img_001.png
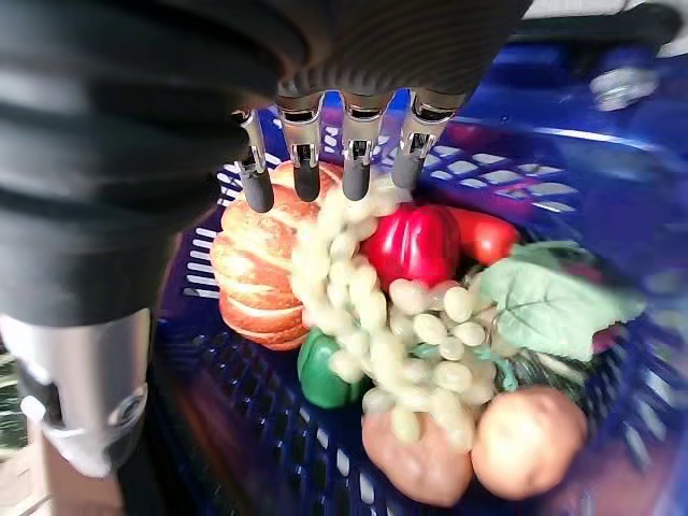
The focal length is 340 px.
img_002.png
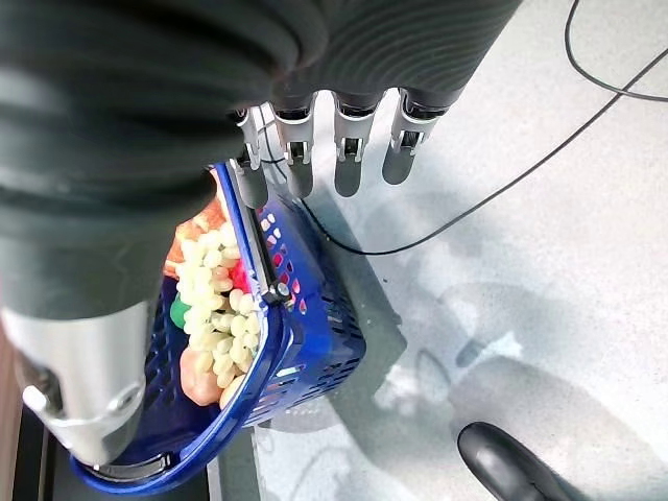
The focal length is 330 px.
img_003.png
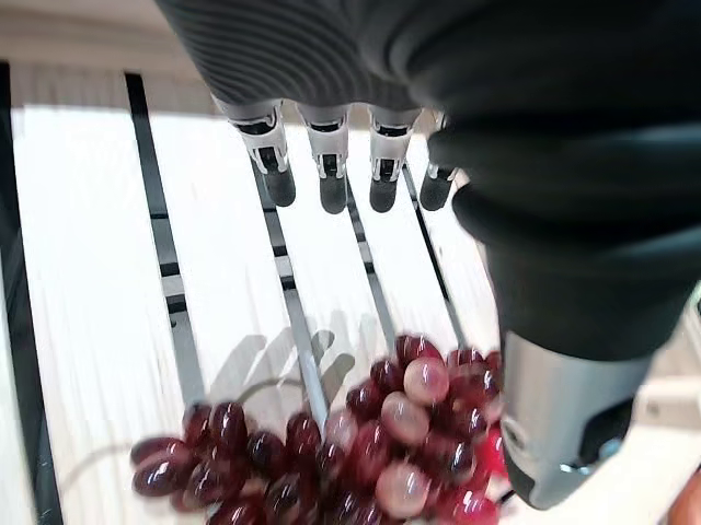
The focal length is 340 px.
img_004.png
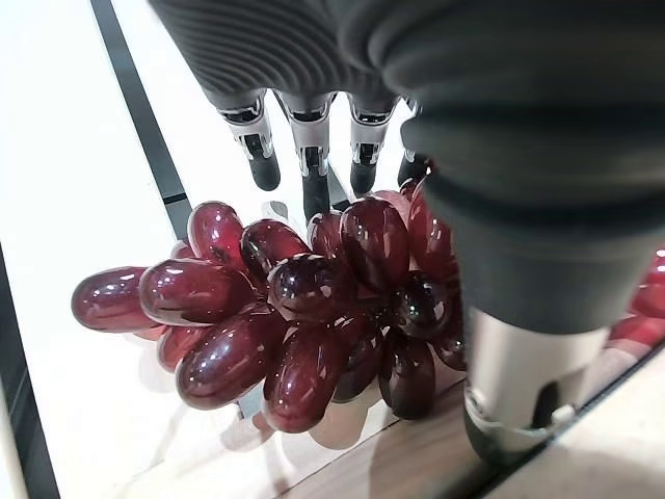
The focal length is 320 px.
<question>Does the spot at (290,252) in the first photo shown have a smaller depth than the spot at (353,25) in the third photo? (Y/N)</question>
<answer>N</answer>
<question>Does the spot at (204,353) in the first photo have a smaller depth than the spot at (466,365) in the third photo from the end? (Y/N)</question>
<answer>Y</answer>
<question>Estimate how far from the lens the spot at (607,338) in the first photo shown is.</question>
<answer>about 0.221 m</answer>
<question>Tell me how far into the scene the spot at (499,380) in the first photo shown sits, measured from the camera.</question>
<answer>about 0.256 m</answer>
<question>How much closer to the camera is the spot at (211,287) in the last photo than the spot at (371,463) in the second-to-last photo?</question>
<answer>0.074 m</answer>
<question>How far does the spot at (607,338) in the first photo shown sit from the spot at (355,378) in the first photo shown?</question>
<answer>about 0.184 m</answer>
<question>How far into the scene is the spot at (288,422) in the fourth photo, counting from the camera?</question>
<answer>about 0.082 m</answer>
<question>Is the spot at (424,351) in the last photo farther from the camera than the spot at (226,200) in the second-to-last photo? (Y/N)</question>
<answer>N</answer>
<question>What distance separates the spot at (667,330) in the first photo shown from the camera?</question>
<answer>about 0.157 m</answer>
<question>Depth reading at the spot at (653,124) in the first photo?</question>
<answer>about 0.130 m</answer>
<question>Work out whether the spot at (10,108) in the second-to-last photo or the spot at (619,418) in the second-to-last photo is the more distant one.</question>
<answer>the spot at (10,108) in the second-to-last photo</answer>
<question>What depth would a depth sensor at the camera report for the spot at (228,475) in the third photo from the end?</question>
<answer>about 0.665 m</answer>
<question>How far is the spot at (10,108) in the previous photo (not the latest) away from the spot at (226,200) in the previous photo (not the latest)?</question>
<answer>about 0.128 m</answer>
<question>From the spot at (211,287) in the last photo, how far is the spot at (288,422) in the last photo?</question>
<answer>about 0.042 m</answer>
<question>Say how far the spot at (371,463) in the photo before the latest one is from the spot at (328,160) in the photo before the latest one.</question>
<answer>about 0.143 m</answer>
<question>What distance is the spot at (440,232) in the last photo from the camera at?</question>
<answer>about 0.093 m</answer>
